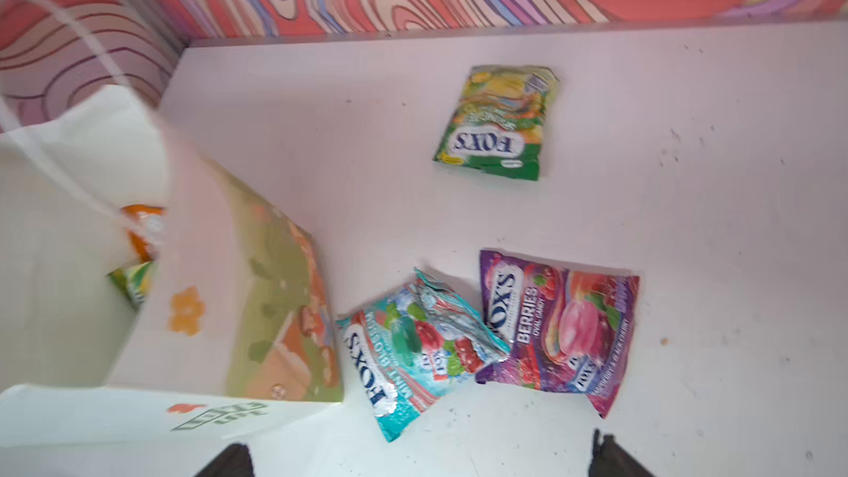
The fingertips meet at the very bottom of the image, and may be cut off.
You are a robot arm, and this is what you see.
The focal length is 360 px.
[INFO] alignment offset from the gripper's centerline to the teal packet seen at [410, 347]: left: 0.2 cm, then down: 14.5 cm
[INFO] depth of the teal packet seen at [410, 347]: 35.1 cm
